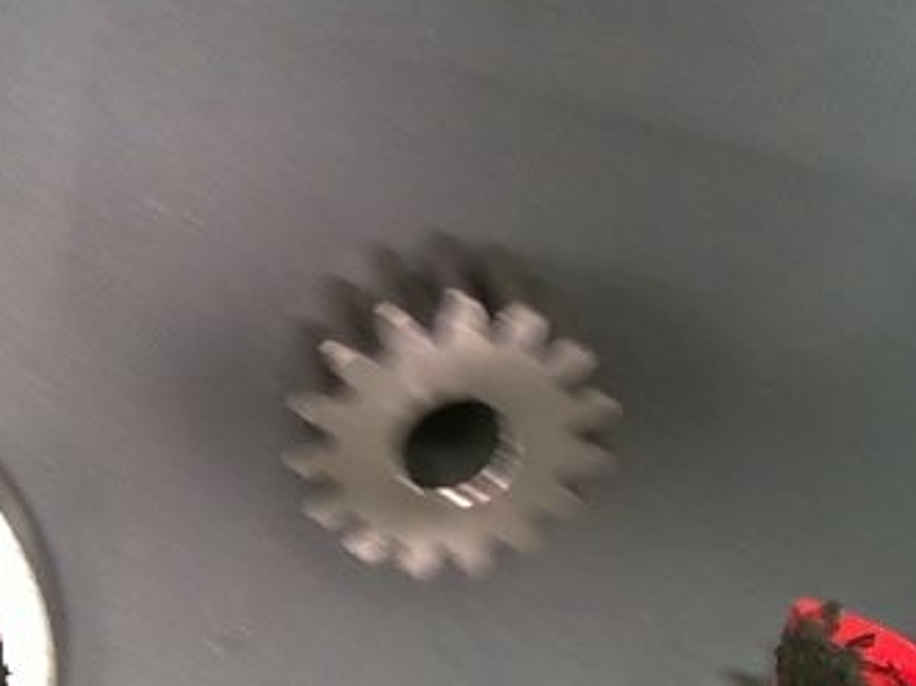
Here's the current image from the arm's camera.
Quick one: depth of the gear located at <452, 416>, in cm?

About 15.0 cm.

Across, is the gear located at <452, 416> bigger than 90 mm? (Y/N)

N.

